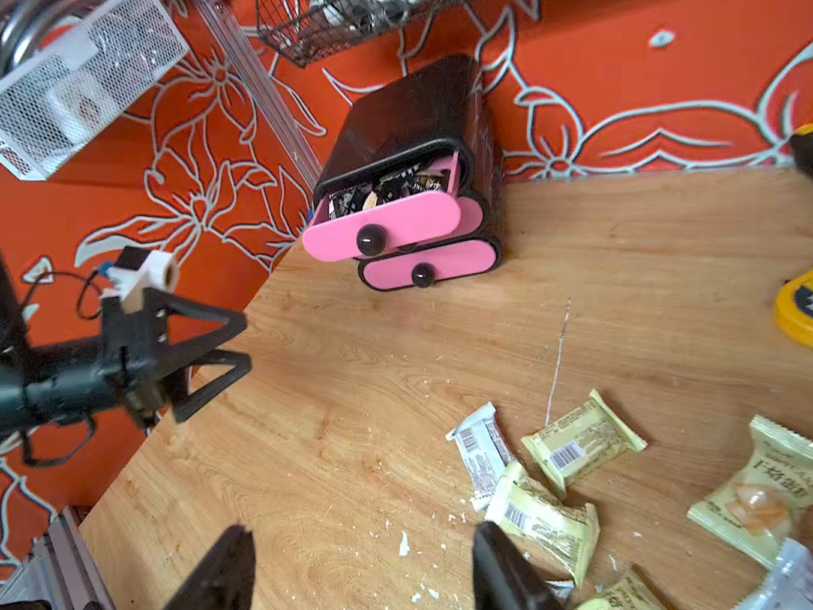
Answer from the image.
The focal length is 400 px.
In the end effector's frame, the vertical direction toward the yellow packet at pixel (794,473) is down.
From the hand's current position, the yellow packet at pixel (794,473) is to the right.
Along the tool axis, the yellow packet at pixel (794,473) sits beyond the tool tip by 4.8 inches.
